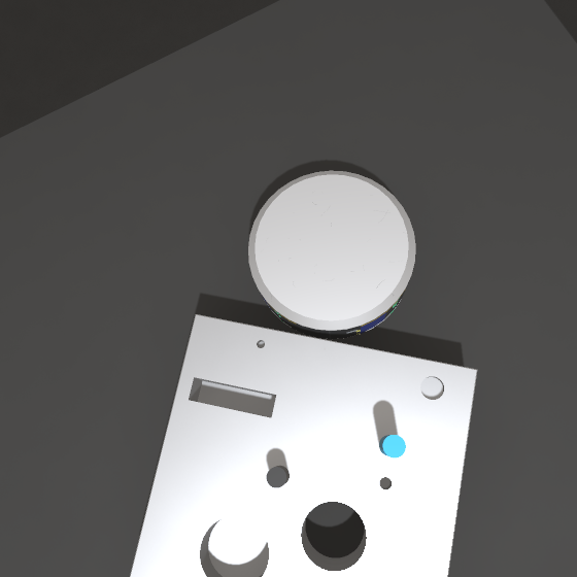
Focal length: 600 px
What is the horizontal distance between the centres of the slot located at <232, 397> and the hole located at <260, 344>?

3 cm

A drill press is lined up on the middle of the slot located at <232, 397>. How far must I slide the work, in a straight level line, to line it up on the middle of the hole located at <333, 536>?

8 cm

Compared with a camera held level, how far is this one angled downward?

75°

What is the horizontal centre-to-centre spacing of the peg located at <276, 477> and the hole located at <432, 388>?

8 cm

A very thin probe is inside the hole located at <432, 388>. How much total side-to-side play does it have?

1 cm

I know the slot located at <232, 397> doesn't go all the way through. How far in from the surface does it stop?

2 cm

